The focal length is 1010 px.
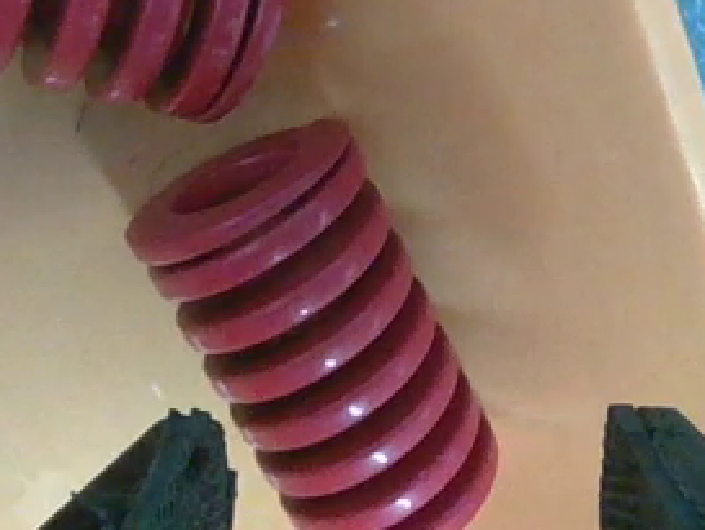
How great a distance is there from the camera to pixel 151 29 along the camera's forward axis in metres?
0.103

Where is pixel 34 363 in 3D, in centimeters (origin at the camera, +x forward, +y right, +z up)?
(13.2, -4.0, -1.2)

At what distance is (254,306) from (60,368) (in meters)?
0.032

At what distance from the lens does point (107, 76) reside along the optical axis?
0.110 meters

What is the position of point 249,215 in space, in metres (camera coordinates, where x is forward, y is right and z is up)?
(0.116, -0.012, 0.006)

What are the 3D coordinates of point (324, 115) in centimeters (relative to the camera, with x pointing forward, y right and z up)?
(13.3, -0.4, 2.0)

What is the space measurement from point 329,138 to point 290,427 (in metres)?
0.035

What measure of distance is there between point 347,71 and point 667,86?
0.046 m

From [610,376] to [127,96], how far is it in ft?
0.220

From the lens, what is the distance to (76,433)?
0.136 meters

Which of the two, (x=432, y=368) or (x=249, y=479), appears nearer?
(x=432, y=368)

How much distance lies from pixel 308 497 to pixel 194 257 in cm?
3.3

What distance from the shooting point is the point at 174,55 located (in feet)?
0.364

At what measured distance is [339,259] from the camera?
118 millimetres

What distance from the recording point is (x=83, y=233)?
0.133 m

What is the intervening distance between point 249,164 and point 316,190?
13 millimetres

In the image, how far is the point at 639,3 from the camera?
0.310 feet

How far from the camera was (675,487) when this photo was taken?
0.074 meters

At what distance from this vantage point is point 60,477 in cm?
13.5
